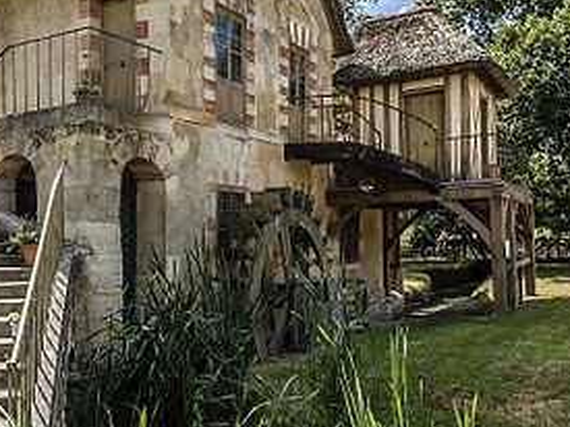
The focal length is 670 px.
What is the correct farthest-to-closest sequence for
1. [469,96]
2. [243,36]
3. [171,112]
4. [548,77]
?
[548,77], [469,96], [243,36], [171,112]

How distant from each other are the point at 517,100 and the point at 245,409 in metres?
18.5

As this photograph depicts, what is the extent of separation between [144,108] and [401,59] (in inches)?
320

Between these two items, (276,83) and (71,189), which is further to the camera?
(276,83)

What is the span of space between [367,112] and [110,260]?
9432 millimetres

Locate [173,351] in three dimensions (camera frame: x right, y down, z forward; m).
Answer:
(-0.98, 1.19, 5.76)

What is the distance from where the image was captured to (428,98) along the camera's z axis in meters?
15.6

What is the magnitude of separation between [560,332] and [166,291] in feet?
23.6

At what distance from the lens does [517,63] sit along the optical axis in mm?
21349

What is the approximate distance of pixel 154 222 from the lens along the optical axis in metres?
9.96

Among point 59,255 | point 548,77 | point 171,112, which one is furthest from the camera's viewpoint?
point 548,77

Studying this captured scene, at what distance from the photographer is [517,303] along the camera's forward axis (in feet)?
46.8

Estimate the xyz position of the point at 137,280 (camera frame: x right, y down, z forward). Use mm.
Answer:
(-2070, 935, 9244)

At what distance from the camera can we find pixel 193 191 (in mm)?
9664

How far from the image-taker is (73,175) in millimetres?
8055

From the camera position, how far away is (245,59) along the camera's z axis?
444 inches

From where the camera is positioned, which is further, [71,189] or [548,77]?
[548,77]

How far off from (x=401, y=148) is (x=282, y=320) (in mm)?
6981

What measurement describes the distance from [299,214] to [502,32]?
1442 centimetres

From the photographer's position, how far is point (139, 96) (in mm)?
9400

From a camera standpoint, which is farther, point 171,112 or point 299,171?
point 299,171

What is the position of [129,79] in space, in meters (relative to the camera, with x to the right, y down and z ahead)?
(-2.32, -1.98, 9.81)

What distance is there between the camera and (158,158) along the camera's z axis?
9.12m
